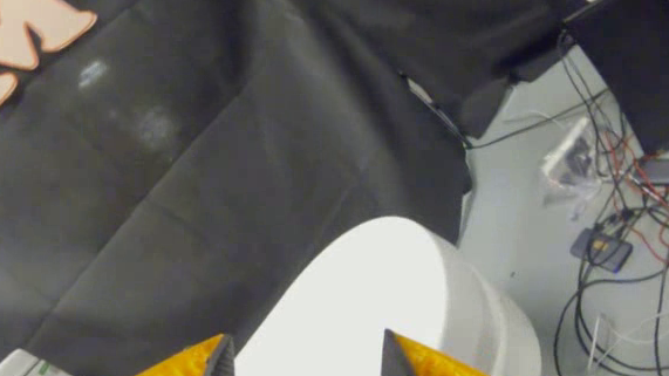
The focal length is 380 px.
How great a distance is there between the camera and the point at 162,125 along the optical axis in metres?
0.705

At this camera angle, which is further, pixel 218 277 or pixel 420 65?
pixel 420 65

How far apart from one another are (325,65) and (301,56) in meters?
0.063

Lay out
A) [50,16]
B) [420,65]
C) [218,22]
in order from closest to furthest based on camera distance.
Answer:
[50,16] → [218,22] → [420,65]

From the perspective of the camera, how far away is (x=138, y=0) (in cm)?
71.0

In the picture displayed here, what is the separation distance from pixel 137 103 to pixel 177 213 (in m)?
0.270

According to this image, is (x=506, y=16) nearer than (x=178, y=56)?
No

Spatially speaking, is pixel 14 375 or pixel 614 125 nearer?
pixel 14 375

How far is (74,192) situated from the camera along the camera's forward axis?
58.3 centimetres

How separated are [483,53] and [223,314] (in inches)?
40.68

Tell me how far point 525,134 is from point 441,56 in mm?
352

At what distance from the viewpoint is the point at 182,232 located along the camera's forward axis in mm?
684

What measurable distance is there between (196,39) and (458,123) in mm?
805

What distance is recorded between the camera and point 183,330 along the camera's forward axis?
0.637 meters

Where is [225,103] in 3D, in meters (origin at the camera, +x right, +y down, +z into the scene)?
(-0.234, -0.211, 0.792)

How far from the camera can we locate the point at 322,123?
0.898m

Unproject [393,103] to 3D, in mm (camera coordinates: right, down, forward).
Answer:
(160, -261, 1007)

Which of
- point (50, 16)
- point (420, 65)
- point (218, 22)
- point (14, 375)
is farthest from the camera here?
point (420, 65)

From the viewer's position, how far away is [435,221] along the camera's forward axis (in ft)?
3.160

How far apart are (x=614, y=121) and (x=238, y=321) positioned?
953 millimetres

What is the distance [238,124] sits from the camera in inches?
31.39

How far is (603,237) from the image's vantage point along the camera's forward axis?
1.857ft

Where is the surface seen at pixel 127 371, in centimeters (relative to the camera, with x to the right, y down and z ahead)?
(-37.7, 39.0, 55.5)
